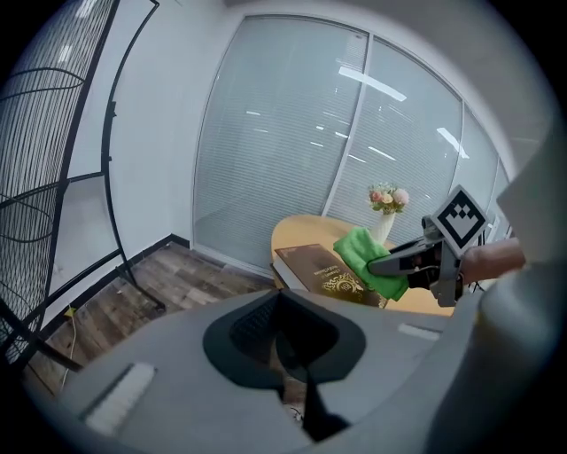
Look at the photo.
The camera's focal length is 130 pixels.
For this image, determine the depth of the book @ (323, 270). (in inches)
10.1 in
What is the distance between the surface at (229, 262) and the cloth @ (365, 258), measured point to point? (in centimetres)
123.3 cm
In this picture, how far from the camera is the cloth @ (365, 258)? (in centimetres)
21.8 cm
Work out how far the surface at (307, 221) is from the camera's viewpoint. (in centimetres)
69.0 cm
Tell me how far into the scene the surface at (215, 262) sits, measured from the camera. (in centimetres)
119.2 cm
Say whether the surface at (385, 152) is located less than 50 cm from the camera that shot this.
No
